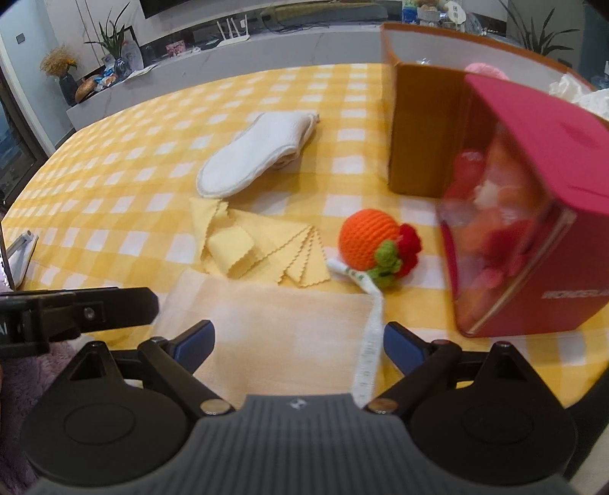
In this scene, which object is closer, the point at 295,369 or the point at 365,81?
the point at 295,369

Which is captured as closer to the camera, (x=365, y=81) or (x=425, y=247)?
(x=425, y=247)

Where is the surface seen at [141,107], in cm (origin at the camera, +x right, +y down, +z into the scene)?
(-36.1, -33.7, 50.5)

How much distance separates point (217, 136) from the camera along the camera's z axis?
0.333 metres

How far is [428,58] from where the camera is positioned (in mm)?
274

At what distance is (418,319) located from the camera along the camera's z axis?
0.164 metres

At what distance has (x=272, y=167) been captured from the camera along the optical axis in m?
0.272

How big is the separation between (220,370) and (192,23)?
214.3 cm

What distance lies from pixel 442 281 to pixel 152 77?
82.44 inches

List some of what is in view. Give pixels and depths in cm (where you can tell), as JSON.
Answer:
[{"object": "orange crochet ball", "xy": [367, 240], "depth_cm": 16.6}, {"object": "white tape", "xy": [371, 331], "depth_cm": 14.9}, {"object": "pale yellow gauze cloth", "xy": [274, 328], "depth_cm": 17.4}, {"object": "open orange box", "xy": [423, 126], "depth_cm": 17.3}, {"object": "clear window", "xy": [533, 213]}, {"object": "folded yellow zigzag-edged cloth", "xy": [259, 248], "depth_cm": 21.4}]

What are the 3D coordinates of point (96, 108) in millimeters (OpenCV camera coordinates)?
(-1658, -1201, 1615)

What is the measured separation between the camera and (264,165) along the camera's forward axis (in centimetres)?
21.9

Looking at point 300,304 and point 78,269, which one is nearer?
point 300,304

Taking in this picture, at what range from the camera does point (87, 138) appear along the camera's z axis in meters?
0.491

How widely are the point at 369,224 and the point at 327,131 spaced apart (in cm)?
18.6

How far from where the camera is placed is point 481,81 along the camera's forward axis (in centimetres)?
11.9

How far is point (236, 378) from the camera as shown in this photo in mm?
158

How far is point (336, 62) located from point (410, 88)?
156.8cm
